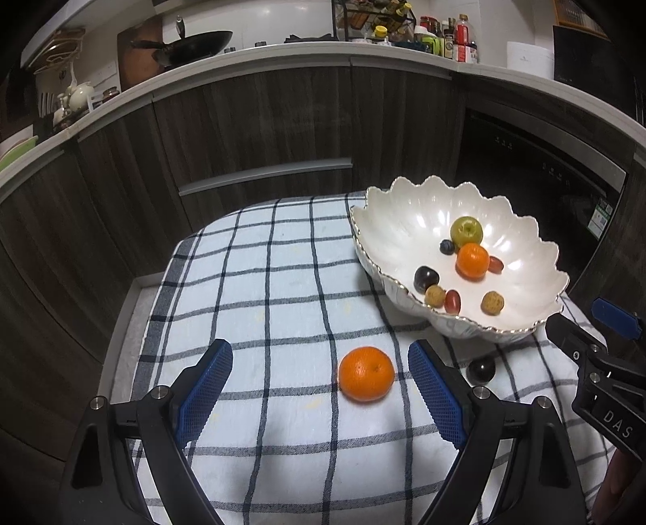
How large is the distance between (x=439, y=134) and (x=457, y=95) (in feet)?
0.582

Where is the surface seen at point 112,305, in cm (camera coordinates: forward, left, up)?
(70.9, 81.0, -12.1)

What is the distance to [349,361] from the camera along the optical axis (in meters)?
0.185

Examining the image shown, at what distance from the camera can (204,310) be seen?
26.4 centimetres

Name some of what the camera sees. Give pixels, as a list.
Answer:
- white countertop [283, 51]

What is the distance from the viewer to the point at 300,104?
59.2 cm

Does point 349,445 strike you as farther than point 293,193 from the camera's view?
No

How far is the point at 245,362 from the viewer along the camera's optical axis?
0.722 feet

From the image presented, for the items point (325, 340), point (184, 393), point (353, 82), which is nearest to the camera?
point (184, 393)

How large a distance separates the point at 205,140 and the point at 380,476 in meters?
0.828

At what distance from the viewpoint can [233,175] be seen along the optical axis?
0.712 metres

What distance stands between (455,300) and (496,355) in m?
0.078

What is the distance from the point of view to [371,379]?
0.175 meters

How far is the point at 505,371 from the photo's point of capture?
18.7cm

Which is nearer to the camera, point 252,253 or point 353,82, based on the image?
point 252,253

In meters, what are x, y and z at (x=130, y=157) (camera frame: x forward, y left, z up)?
(0.560, 0.617, 0.382)

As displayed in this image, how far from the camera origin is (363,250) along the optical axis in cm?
22.8

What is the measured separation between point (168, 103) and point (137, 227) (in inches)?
18.84
